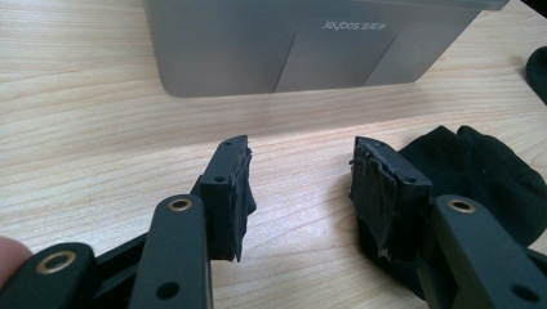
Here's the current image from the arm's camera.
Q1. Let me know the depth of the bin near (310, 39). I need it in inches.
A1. 6.2 inches

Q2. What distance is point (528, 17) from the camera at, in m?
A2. 0.439 meters

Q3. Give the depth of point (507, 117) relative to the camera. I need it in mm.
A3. 250 millimeters

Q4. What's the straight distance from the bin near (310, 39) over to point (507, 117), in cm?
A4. 21.3 centimeters

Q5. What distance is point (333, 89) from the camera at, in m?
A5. 0.211 meters

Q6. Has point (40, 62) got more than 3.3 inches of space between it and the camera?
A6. Yep

